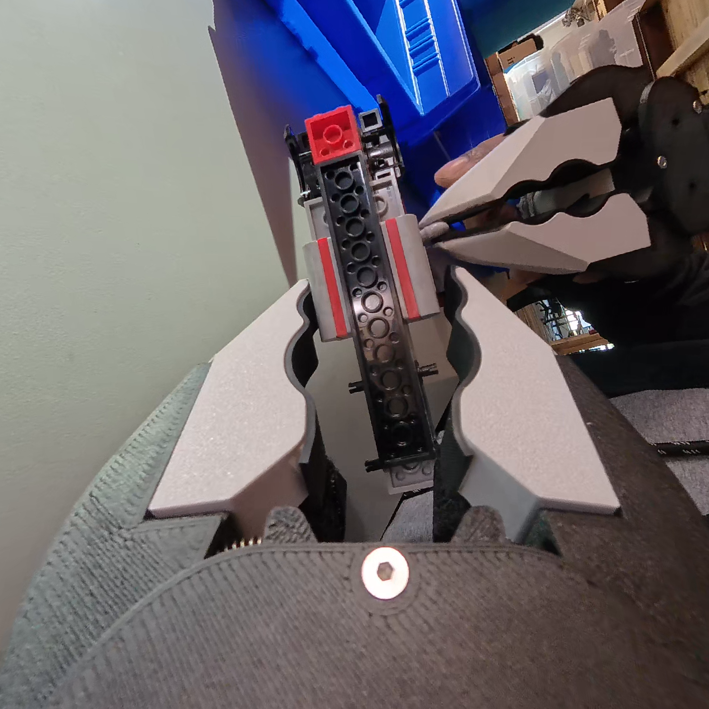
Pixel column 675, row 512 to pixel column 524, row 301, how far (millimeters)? Roughly 2889 millimeters in a straight line.
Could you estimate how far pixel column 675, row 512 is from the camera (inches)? It's roughly 2.4 inches from the lens.
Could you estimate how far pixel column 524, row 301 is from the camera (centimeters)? It's roughly 265.1 centimeters from the lens.
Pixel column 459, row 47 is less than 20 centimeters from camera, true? No
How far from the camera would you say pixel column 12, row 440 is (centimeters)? Maybe 10.1 centimeters.
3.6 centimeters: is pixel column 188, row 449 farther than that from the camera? Yes
